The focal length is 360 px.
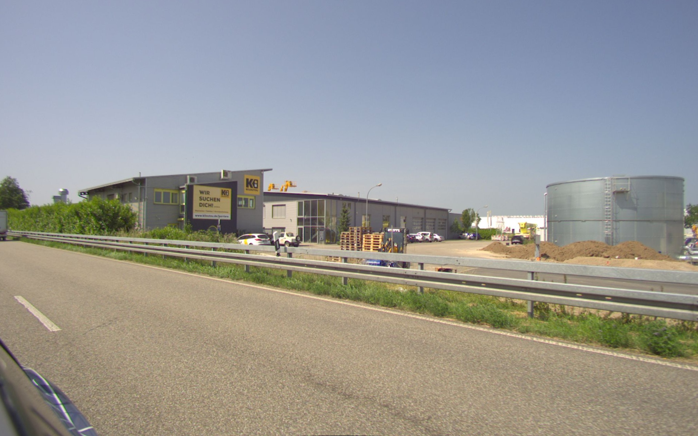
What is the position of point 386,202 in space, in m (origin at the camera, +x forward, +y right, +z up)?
(60.09, 7.10, 2.22)

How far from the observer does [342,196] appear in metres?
50.6

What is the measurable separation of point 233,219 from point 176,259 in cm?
2197

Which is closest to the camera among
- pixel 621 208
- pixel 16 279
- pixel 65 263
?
pixel 16 279

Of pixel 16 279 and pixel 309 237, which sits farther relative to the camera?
pixel 309 237

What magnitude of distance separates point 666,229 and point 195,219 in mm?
40460

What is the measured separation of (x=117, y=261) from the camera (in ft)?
49.6

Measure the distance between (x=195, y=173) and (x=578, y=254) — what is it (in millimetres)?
33094

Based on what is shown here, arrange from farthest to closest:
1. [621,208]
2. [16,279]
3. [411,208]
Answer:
[411,208] > [621,208] > [16,279]

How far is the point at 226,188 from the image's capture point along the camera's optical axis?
3629 centimetres

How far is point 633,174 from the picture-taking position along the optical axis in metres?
30.1

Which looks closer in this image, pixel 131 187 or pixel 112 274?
pixel 112 274

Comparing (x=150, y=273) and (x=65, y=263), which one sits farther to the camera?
(x=65, y=263)

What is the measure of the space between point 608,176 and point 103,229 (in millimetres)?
39009

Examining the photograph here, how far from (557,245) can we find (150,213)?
34292 mm

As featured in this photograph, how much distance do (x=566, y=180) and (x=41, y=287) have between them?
37697 millimetres

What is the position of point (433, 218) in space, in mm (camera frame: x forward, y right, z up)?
(77436, 19310, -433)

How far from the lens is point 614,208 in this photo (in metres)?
30.7

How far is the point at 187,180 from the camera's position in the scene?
34.0 m

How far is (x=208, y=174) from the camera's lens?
118 ft

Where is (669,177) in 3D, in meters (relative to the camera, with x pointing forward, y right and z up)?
(29.84, 26.83, 3.18)

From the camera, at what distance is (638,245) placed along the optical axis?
24083mm

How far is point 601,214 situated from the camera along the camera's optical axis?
31.2m
